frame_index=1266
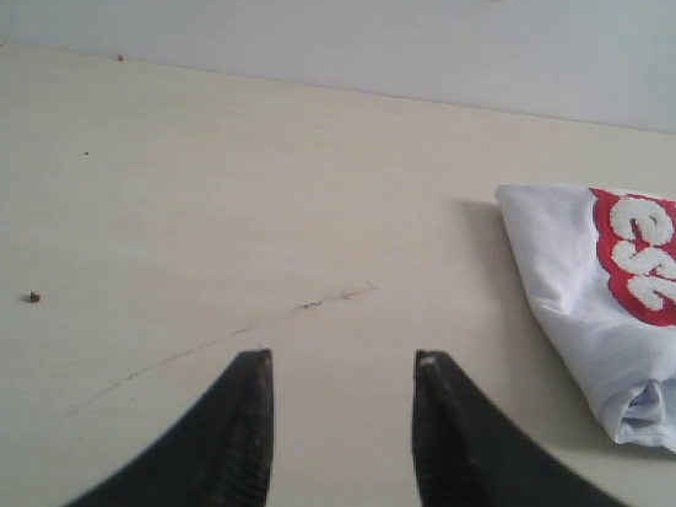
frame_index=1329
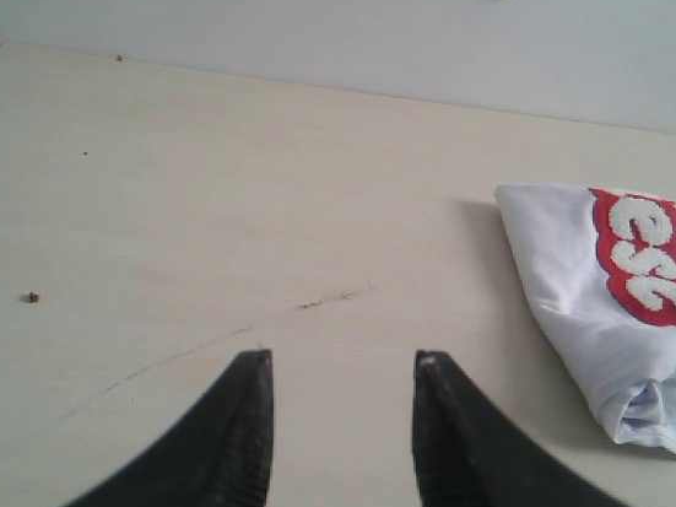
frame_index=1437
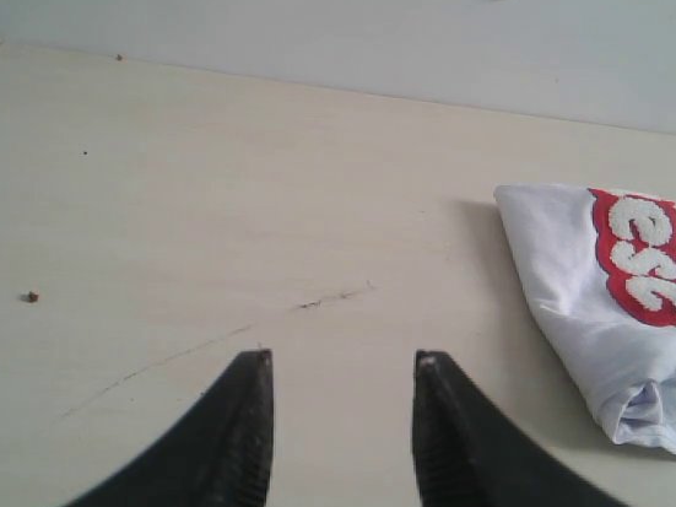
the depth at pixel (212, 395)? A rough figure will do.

10 cm

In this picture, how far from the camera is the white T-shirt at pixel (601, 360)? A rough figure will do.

34 cm

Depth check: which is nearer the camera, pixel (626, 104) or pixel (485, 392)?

pixel (485, 392)

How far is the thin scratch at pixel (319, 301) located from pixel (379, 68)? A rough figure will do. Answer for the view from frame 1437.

35 cm

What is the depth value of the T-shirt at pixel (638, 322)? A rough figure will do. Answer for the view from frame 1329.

38 cm

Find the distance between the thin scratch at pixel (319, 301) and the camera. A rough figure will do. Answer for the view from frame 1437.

39 cm

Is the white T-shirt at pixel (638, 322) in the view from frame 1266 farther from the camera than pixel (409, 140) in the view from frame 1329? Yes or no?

no

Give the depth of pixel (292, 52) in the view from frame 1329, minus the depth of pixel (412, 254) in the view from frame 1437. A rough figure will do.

20 cm

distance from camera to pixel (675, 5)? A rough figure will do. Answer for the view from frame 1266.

60 cm

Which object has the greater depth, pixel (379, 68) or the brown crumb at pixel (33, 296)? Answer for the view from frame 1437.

pixel (379, 68)

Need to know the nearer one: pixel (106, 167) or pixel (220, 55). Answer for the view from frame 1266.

pixel (106, 167)

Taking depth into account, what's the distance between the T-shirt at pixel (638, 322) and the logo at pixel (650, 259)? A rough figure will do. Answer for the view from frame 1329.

7 cm

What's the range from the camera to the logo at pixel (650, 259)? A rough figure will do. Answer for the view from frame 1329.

43 cm

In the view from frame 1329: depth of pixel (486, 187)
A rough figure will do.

53 cm

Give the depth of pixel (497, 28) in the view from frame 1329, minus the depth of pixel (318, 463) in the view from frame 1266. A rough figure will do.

32 cm

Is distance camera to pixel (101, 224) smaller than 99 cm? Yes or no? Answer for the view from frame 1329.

yes

